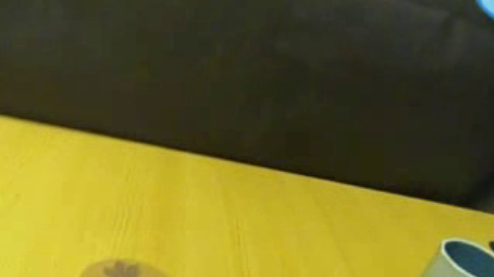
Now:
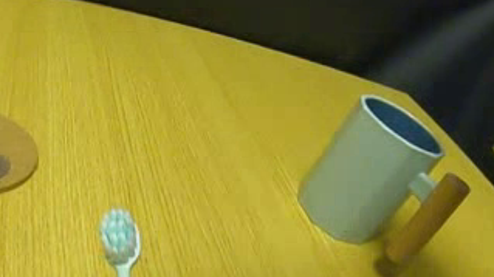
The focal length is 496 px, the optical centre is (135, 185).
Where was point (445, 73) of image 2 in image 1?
out of view
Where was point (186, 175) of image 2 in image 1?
out of view
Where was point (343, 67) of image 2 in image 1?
[449, 201]
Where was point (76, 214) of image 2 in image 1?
out of view
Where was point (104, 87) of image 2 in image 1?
[234, 237]
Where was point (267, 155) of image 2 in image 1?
out of view
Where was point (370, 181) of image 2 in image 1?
out of view
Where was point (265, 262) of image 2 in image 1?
out of view
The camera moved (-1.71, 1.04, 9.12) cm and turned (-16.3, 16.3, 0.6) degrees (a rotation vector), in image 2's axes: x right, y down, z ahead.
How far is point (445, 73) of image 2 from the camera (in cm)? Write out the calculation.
Match in image 1: out of view, so can't triangulate
Depth: about 69.9 cm
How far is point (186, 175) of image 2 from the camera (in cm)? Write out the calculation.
Match in image 1: out of view, so can't triangulate
Depth: about 35.7 cm
